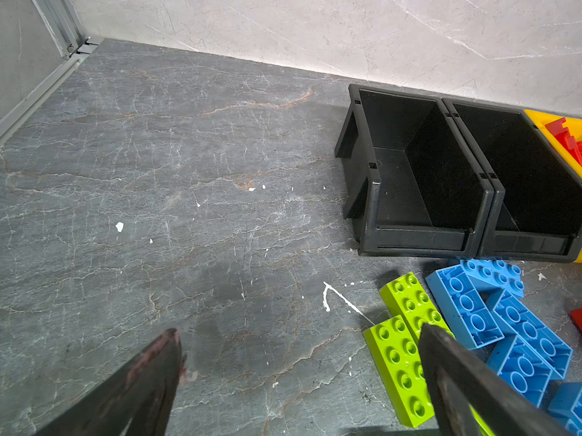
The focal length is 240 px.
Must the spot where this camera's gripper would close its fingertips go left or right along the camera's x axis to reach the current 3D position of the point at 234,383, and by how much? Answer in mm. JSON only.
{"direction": "left", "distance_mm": 46}

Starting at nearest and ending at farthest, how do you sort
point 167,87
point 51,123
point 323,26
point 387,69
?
point 51,123, point 167,87, point 323,26, point 387,69

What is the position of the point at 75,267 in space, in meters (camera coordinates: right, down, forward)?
(-0.183, 0.039, 0.220)

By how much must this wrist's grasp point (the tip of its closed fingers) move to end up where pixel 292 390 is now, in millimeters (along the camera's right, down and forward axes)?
(-2, 75, 94)

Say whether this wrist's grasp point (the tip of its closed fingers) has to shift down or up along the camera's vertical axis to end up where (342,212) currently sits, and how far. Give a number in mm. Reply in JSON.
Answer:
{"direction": "up", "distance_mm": 54}

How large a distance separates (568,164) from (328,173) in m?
0.264

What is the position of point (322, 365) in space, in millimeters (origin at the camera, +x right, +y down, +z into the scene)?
(26, 111, 200)

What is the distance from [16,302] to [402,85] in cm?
61.2

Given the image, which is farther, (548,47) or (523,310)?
(548,47)

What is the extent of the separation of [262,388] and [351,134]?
0.252 metres

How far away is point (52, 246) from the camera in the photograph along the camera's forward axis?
0.227m

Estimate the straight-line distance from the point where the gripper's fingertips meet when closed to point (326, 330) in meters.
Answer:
0.130

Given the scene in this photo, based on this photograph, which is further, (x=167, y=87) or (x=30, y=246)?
(x=167, y=87)

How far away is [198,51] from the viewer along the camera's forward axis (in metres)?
0.446

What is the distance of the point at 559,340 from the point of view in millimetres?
213

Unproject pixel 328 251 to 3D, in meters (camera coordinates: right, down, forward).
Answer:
(0.040, 0.032, 0.254)

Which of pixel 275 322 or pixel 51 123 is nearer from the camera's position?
pixel 275 322

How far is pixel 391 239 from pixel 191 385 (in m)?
0.199

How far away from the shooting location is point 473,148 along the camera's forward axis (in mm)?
245

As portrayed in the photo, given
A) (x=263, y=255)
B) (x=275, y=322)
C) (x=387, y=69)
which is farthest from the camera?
(x=387, y=69)

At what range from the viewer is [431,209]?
28.7cm

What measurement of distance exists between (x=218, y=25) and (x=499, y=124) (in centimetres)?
46.1

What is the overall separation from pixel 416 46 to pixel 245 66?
0.316 m

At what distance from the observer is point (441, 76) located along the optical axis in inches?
18.47

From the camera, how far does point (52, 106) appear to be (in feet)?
1.034

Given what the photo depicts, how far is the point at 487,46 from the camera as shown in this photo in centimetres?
42.4

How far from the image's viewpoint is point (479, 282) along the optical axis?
24.0 cm
